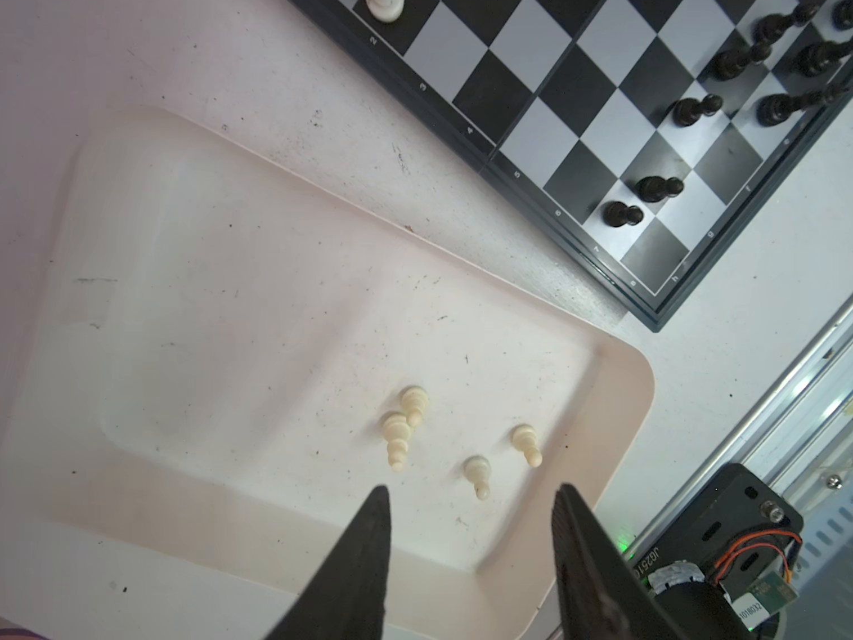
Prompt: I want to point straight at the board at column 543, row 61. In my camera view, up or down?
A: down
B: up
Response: B

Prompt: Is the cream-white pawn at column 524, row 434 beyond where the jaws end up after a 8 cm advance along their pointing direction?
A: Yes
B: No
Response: A

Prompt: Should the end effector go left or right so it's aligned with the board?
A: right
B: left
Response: A

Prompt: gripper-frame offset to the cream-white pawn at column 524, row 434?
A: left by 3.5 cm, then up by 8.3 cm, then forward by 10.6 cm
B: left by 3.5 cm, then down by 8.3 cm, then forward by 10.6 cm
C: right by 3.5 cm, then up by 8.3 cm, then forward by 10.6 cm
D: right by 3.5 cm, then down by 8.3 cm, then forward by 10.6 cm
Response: D

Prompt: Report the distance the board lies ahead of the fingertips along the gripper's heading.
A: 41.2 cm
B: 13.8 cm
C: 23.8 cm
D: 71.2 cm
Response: B

